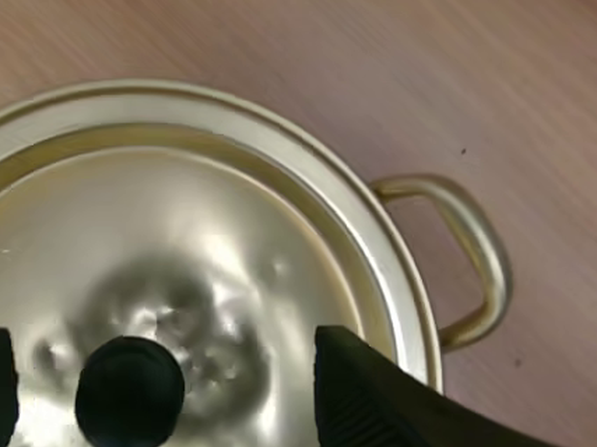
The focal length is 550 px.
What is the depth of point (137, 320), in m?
0.151
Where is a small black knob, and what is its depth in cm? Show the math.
Location: (129, 397)
Opposite edges: (76, 397), (183, 397)
Apparent size = 183 - 76 = 107 px
Real size ≈ 2.5 cm
Depth = focal length · real size / apparent size = 550 · 2.5 / 107 = 12.9 cm
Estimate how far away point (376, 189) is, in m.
0.165
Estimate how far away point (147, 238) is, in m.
0.157
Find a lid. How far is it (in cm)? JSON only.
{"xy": [185, 239], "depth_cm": 15.7}
